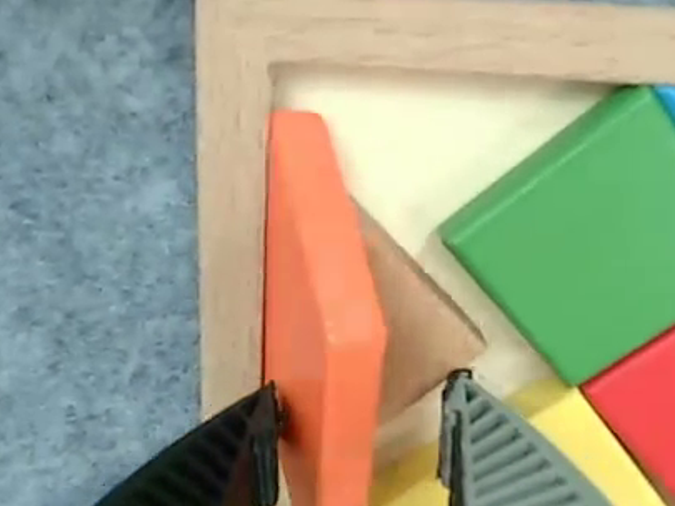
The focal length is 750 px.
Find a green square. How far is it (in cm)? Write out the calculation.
Pixel: (609, 237)
Endpoints: (537, 150), (661, 332)
Size in the image = √((661 - 537)² + (332 - 150)²) = 220 px
Actual size ≈ 3.5 cm
Depth = focal length × actual size / size in the image = 750 × 3.5 / 220 = 11.9 cm
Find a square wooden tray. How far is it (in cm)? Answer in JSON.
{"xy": [257, 29], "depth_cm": 10.3}
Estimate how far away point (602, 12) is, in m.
0.102
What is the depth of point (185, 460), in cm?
10.7
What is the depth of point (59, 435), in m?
0.142
